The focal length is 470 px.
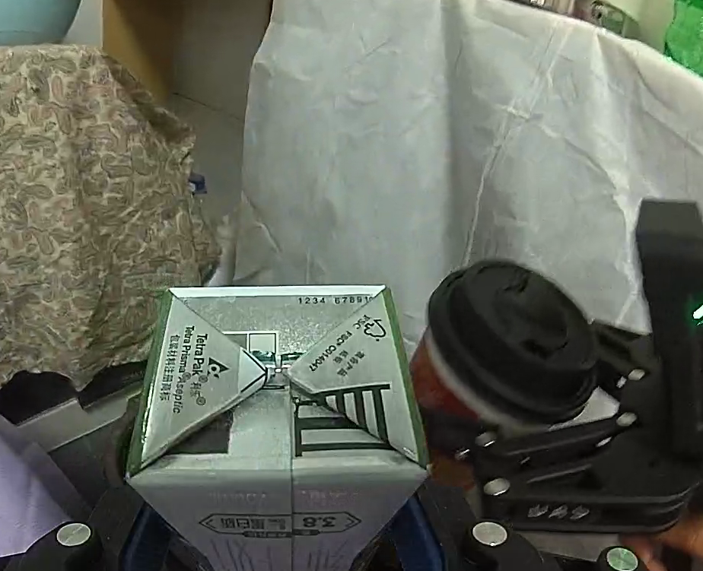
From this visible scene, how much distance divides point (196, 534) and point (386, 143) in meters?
0.392

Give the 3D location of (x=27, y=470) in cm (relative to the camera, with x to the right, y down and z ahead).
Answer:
(-15.1, 8.6, 16.9)

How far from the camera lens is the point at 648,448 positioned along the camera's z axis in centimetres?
13.2

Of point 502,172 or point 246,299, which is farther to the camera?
point 502,172

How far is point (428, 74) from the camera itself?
38.5 centimetres

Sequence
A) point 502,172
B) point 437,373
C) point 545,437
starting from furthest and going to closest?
point 502,172
point 437,373
point 545,437

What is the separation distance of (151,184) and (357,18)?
16.92 inches

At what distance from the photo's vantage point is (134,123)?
1.998 feet

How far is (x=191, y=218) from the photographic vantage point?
77.7 centimetres

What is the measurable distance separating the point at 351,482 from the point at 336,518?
0.015 meters

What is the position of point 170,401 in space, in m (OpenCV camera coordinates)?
(-0.031, 0.020, 0.076)

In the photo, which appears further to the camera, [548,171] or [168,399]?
[548,171]

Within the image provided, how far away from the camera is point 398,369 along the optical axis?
0.086 m

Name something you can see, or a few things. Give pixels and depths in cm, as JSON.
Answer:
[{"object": "counter", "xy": [547, 158], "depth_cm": 32.2}]

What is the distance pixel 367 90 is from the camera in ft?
1.367

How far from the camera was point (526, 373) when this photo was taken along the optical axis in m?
0.157

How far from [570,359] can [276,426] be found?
132 mm

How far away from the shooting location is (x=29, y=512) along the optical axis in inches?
5.60
